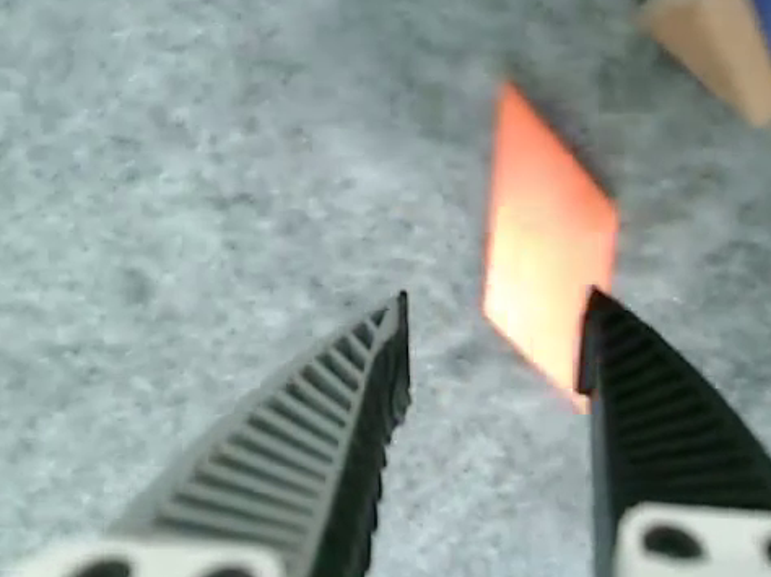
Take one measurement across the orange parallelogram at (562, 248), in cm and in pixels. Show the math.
True span ≈ 2.7 cm
Opposite edges: (487, 242), (613, 253)
Span in the image = √((613 - 487)² + (253 - 242)²) = 126 px
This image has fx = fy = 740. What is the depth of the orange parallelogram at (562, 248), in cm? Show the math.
Distance from the camera = focal length × true span / span in the image = 740 × 2.7 / 126 = 15.9 cm
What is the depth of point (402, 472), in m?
0.180
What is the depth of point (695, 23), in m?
0.127
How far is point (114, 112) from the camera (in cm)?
14.9
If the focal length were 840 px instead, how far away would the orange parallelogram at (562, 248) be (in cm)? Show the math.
Distance from the camera = focal length × true span / span in the image = 840 × 2.7 / 126 = 18.0 cm
